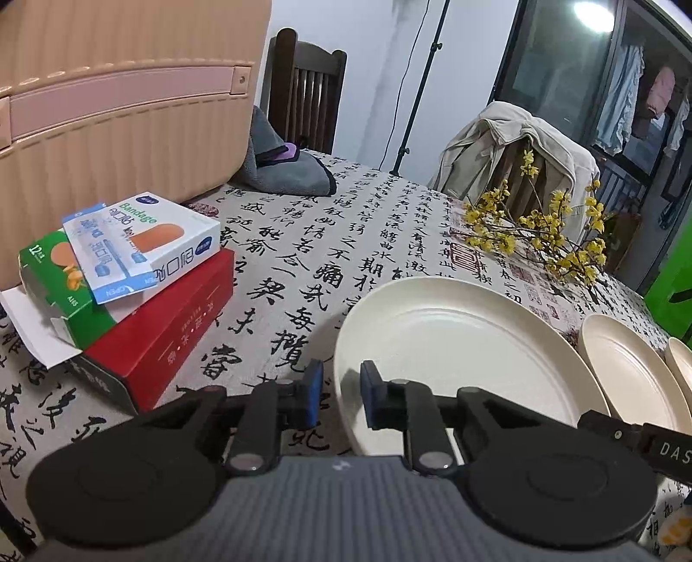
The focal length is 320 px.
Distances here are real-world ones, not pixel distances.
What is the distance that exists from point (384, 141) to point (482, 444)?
1.786 m

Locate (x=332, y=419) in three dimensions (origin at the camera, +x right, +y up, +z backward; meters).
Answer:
(-0.005, -0.068, -0.157)

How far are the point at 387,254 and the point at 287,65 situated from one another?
55.8 centimetres

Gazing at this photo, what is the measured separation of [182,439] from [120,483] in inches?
0.79

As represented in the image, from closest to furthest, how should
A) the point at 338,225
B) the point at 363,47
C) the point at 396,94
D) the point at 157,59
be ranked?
the point at 157,59
the point at 338,225
the point at 363,47
the point at 396,94

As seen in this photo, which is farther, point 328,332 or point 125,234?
point 328,332

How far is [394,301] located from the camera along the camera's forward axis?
21.8cm

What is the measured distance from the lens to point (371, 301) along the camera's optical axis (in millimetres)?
202

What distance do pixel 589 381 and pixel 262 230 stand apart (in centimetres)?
31.2

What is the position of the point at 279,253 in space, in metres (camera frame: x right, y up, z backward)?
(-0.056, 0.030, -0.279)

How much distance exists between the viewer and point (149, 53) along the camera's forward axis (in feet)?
0.525

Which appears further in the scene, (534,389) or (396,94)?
(396,94)

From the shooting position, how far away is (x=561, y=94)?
138.5 centimetres

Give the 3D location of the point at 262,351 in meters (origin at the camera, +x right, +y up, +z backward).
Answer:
(-0.049, -0.039, -0.190)

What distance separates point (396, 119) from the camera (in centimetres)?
153.9

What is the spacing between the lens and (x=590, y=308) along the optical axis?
0.368m

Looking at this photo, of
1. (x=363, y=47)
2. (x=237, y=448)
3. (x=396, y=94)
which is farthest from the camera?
(x=396, y=94)

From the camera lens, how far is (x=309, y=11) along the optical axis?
1.988ft

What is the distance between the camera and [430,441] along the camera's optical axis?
0.066 m

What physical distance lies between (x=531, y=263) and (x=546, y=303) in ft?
0.346

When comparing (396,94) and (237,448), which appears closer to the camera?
(237,448)

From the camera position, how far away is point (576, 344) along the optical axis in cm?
28.3

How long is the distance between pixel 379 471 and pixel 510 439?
3.2 cm
